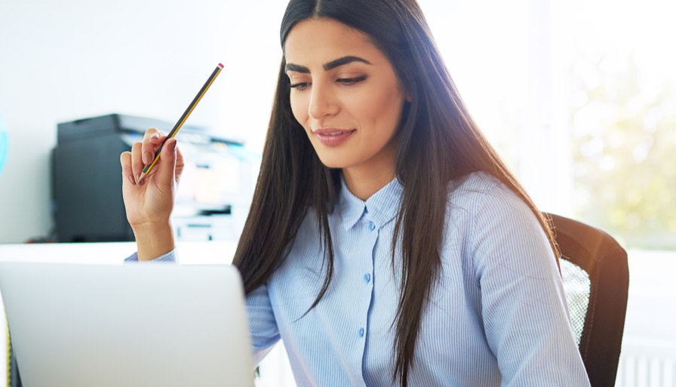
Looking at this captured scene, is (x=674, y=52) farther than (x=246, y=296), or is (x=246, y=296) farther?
(x=674, y=52)

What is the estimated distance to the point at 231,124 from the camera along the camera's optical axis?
9.29 feet

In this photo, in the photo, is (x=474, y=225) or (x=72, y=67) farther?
(x=72, y=67)

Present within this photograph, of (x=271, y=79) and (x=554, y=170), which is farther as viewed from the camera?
(x=271, y=79)

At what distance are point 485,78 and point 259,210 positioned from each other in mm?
1540

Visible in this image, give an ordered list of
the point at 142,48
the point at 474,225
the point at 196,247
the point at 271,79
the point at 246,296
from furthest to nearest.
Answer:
the point at 271,79 > the point at 142,48 > the point at 196,247 > the point at 246,296 > the point at 474,225

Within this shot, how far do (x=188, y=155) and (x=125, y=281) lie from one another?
1.59m

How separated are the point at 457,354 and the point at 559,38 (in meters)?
1.69

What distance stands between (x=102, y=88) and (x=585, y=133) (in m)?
1.57

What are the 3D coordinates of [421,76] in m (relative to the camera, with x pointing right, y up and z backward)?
(0.12, 0.17, -1.07)

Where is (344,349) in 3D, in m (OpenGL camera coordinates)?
(0.01, -0.23, -1.07)

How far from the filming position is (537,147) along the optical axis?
7.91 ft

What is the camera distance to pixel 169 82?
2.53m

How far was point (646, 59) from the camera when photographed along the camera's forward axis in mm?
2235

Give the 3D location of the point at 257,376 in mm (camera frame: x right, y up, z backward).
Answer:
(-266, -604, -2353)

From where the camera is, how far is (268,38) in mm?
2960

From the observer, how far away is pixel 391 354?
3.31 feet

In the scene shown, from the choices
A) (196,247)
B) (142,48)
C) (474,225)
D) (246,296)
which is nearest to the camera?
(474,225)

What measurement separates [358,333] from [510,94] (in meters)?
1.64

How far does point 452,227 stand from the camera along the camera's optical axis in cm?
103

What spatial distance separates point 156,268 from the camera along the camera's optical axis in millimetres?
554

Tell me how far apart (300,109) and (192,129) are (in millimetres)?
1125

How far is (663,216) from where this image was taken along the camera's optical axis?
2.22 m
